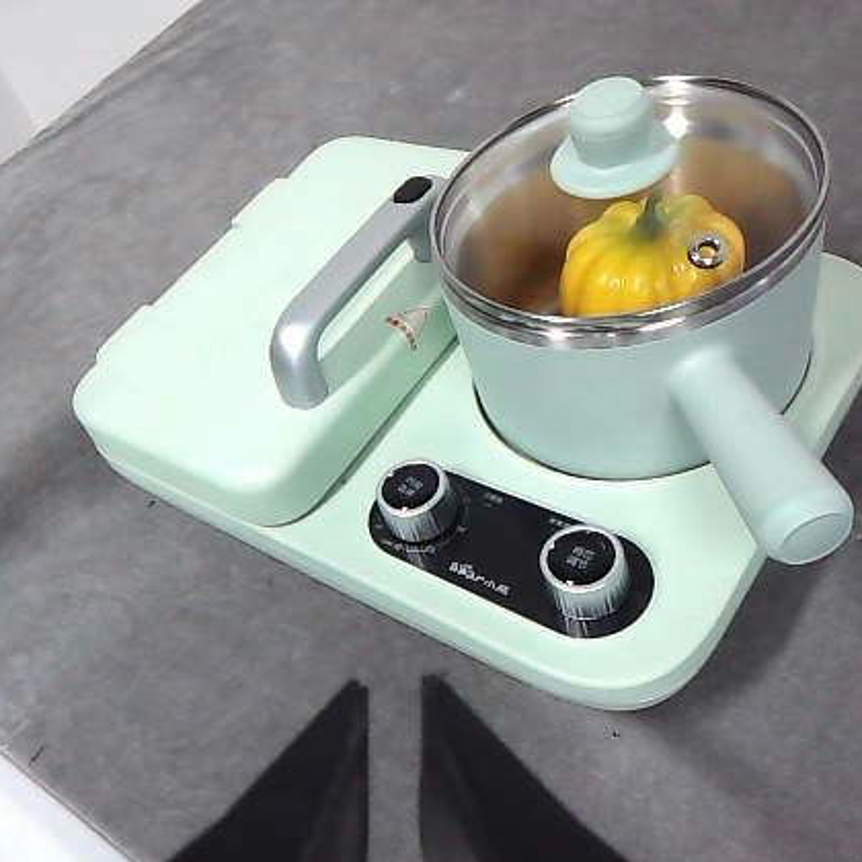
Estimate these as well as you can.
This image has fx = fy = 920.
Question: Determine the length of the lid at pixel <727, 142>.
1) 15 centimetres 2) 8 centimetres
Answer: 1

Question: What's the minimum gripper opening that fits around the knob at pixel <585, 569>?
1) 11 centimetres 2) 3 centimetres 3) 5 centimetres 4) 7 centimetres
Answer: 2

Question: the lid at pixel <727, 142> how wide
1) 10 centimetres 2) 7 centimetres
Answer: 1

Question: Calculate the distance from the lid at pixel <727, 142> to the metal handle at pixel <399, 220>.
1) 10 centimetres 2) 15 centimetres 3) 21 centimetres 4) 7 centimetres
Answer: 2

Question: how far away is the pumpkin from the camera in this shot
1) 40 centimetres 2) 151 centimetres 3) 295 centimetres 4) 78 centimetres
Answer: 1

